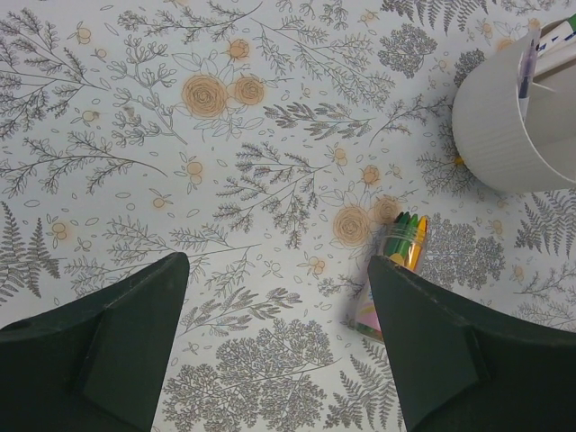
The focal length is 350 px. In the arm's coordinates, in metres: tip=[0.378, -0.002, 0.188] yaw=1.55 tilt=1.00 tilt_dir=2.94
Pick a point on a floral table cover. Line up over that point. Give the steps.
Floral table cover: at (250, 137)
Where the gripper would land: (226, 257)
Error right in the picture ≈ 0.019 m
Error up in the picture ≈ 0.109 m
Picture right, in the arm's axes = (cos(yaw), sin(yaw)) = (cos(1.55), sin(1.55)) = (0.021, 1.000)
Picture up, in the arm's axes = (-sin(yaw), cos(yaw)) = (-1.000, 0.021)
Move = error right * picture right + error up * picture up = 0.019 * (0.021, 1.000) + 0.109 * (-1.000, 0.021) = (-0.109, 0.021) m
Goal = tip + move = (0.378, -0.002) + (-0.109, 0.021) = (0.269, 0.019) m
Distance to move = sqrt((-0.109)^2 + 0.021^2) = 0.111 m
Lined up before the move (within 0.02 m)? 0.111 >= 0.02, so no
